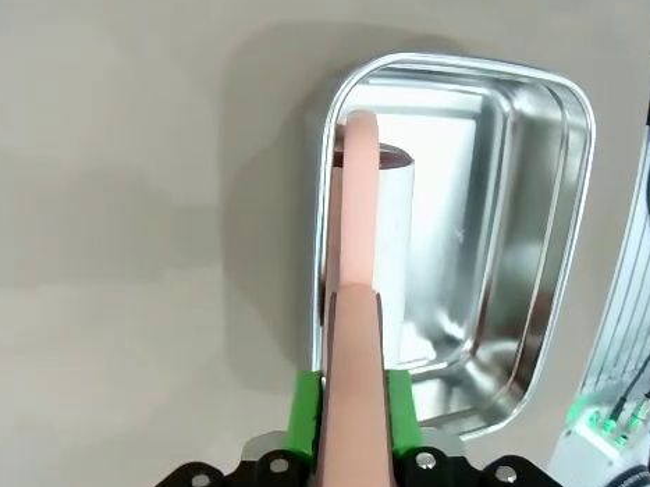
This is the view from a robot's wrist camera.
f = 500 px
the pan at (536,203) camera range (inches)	9.3
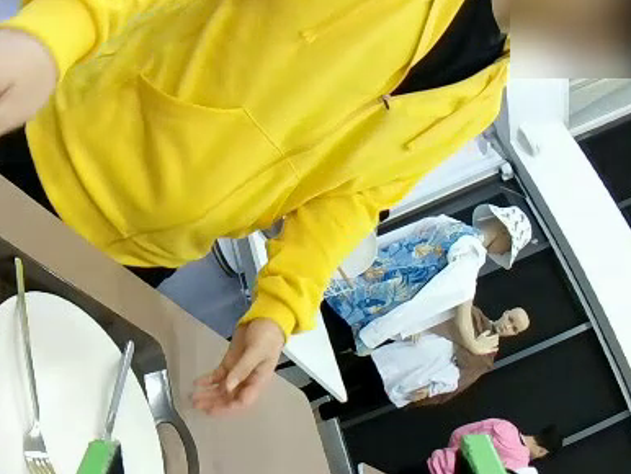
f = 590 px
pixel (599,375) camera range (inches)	137.5
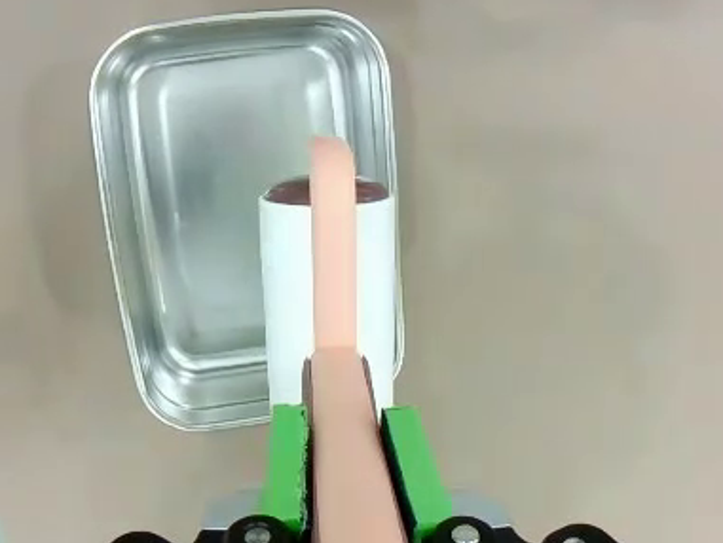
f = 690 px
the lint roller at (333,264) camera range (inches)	7.1
